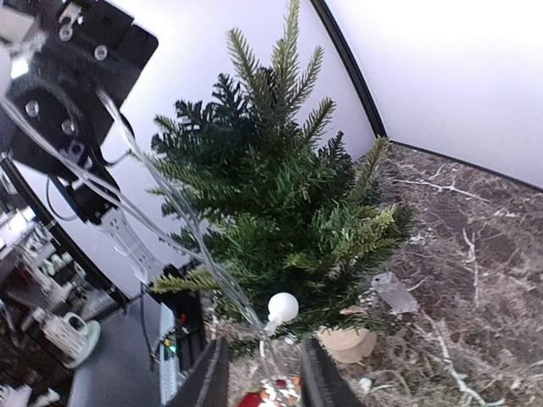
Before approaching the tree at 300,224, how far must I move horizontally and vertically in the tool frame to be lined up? Right: 31 mm, then down: 36 mm.
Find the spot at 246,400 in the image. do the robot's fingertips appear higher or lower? Higher.
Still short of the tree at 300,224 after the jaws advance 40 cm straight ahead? No.
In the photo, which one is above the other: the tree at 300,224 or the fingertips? The tree at 300,224.
